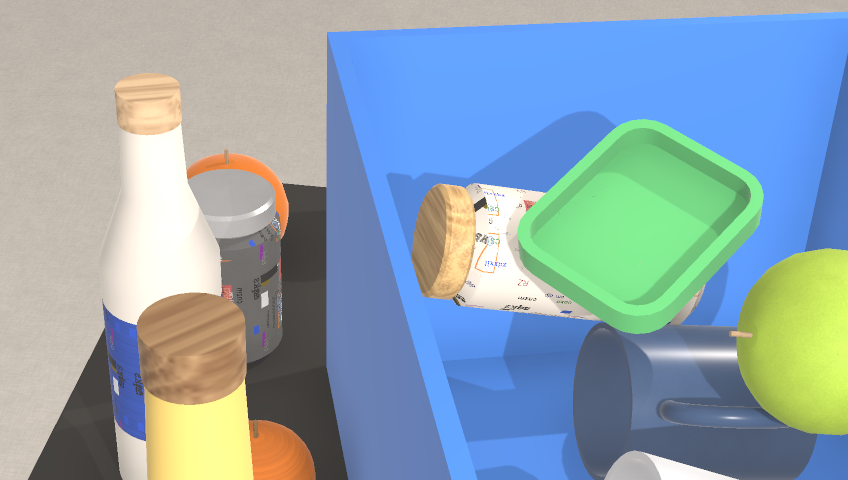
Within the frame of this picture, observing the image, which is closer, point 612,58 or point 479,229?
point 479,229

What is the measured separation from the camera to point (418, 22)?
3503 millimetres

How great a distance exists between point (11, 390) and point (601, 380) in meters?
1.695

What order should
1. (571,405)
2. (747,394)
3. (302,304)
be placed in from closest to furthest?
(747,394) → (571,405) → (302,304)

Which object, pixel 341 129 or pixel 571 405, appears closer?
pixel 341 129

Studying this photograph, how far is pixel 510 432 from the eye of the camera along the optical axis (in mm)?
828

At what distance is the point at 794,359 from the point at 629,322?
2.99 inches

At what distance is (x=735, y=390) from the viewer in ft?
2.326

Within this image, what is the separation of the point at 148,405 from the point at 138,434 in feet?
1.159

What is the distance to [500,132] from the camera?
801 mm

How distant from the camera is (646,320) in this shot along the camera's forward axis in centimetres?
65.7

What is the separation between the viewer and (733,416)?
66.8 centimetres

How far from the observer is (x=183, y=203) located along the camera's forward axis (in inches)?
27.54

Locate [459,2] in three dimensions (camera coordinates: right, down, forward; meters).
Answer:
(0.088, -0.591, 3.612)

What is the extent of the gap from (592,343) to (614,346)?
1.3 centimetres

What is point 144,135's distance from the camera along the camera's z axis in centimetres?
67.3

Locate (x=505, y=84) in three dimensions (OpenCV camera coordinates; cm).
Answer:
(4.4, -8.4, 78.5)
